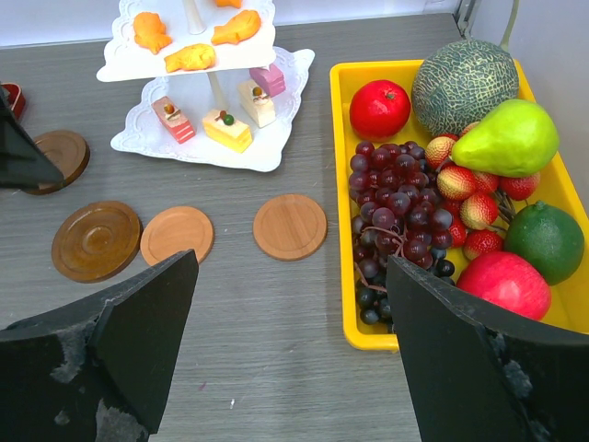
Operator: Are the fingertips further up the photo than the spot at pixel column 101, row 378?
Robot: Yes.
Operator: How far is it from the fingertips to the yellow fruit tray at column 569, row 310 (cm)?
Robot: The gap between the jaw tips and the yellow fruit tray is about 36.1 cm.
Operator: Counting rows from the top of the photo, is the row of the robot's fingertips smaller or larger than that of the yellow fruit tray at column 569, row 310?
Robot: The row number is smaller for the robot's fingertips.
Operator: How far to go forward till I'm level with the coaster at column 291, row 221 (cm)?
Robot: The remaining forward travel before the fingers are even with the coaster at column 291, row 221 is 19.8 cm.
